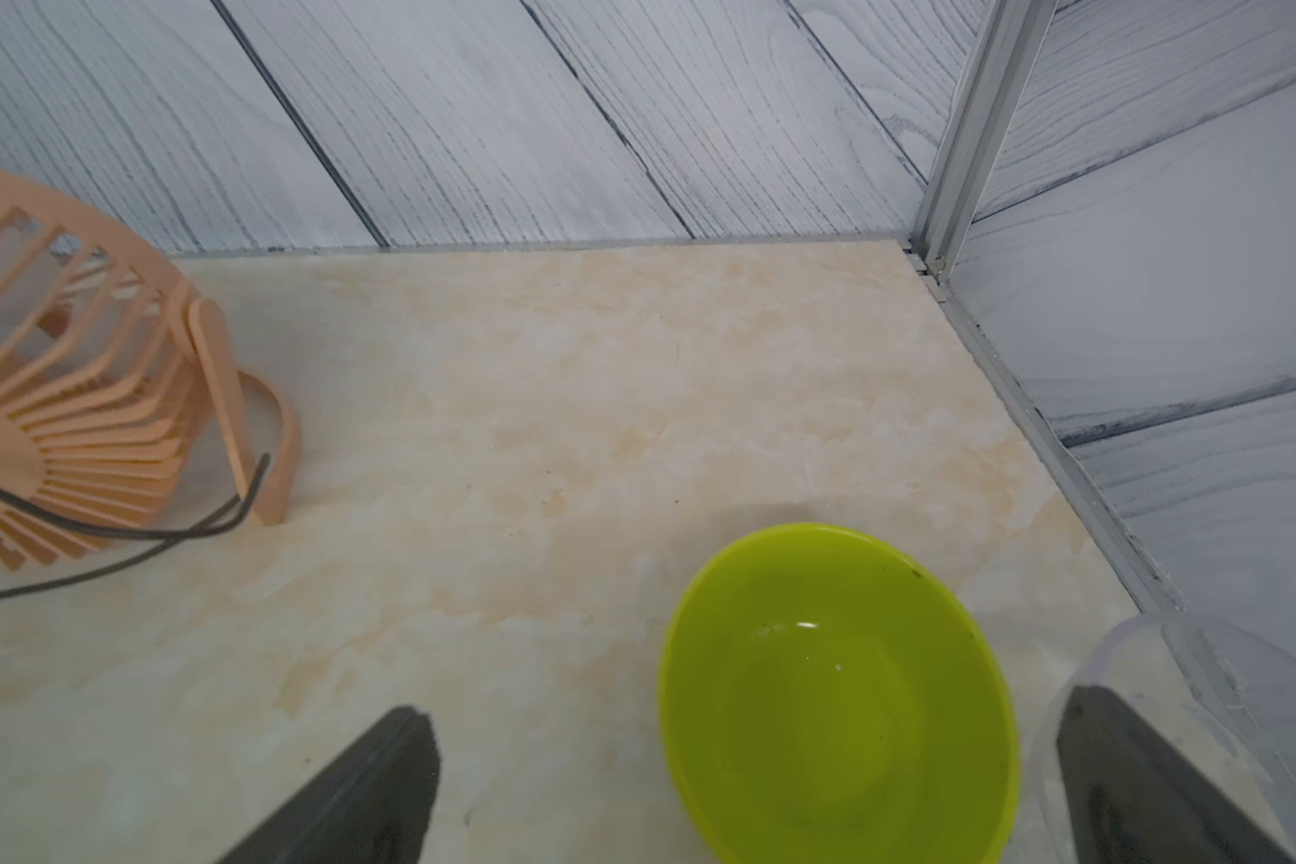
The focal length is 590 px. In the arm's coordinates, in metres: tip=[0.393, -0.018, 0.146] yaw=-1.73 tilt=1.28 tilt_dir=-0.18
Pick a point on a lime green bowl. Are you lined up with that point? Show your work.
Lime green bowl: pixel (836, 693)
Where the gripper would land if lowered vertically: (709, 849)
Offset right in the picture ~ 0.050 m
Offset up in the picture ~ 0.053 m
Picture right, in the arm's axes = (cos(yaw), sin(yaw)) = (cos(-1.73), sin(-1.73)) = (-0.159, -0.987)
Picture up, in the arm's axes = (-sin(yaw), cos(yaw)) = (0.987, -0.159)
Move = offset right * picture right + offset up * picture up = 0.050 * (-0.159, -0.987) + 0.053 * (0.987, -0.159) = (0.044, -0.058) m
Target = tip + move = (0.393, -0.018) + (0.044, -0.058) = (0.437, -0.076) m
Distance to move = sqrt(0.044**2 + (-0.058)**2) = 0.073 m
Lined up (within 0.02 m)? 0.073 >= 0.02, so no
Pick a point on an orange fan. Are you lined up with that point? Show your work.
Orange fan: pixel (16, 404)
Where the gripper would land if lowered vertically: (709, 849)
Offset right in the picture ~ -0.215 m
Offset up in the picture ~ 0.089 m
Picture right, in the arm's axes = (cos(yaw), sin(yaw)) = (cos(-1.73), sin(-1.73)) = (-0.159, -0.987)
Picture up, in the arm's axes = (-sin(yaw), cos(yaw)) = (0.987, -0.159)
Move = offset right * picture right + offset up * picture up = -0.215 * (-0.159, -0.987) + 0.089 * (0.987, -0.159) = (0.122, 0.198) m
Target = tip + move = (0.393, -0.018) + (0.122, 0.198) = (0.515, 0.180) m
Distance to move = sqrt(0.122**2 + 0.198**2) = 0.233 m
Lined up (within 0.02 m)? 0.233 >= 0.02, so no
